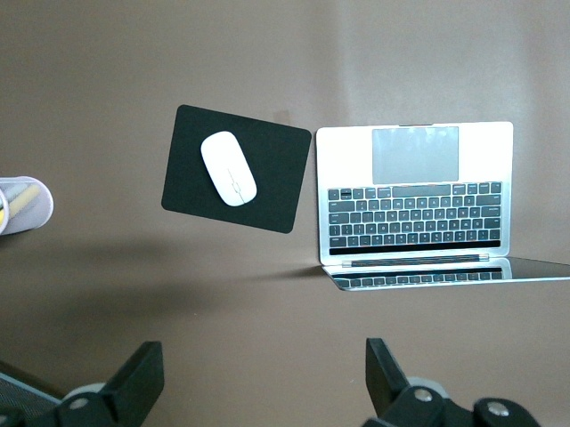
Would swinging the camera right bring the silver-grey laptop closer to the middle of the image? yes
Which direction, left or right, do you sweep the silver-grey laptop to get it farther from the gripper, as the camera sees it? right
